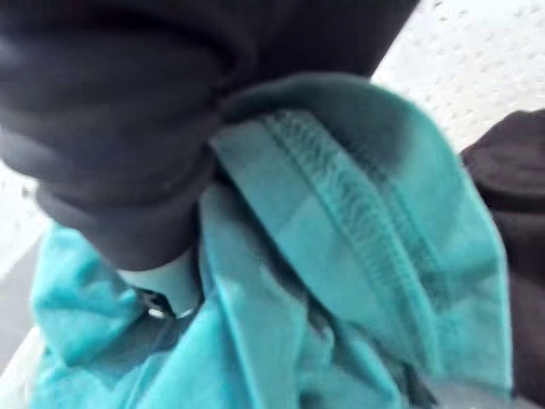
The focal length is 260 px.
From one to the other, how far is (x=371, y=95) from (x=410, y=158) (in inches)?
0.98

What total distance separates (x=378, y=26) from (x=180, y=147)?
0.070 meters

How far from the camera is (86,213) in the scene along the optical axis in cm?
6.9

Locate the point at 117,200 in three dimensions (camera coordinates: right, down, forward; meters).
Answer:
(-0.039, -0.003, 0.068)

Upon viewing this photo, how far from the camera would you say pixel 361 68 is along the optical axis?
0.083 meters

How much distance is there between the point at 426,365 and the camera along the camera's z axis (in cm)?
9.6

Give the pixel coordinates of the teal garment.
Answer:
(341,256)

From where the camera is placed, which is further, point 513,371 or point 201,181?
point 513,371

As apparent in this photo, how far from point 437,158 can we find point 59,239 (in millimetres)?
135

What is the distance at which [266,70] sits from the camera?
74mm

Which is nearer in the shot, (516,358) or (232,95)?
(232,95)

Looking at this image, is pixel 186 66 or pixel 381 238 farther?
pixel 381 238

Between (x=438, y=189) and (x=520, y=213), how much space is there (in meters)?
0.070

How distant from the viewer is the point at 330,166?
7.9 centimetres

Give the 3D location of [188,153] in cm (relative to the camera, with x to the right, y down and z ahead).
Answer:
(-2.0, -1.6, 6.8)

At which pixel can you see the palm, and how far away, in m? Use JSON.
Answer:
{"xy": [129, 153], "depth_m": 0.058}

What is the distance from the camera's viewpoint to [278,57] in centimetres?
7.4

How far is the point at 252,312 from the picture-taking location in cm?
7.5

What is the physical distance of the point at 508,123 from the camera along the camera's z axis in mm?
159
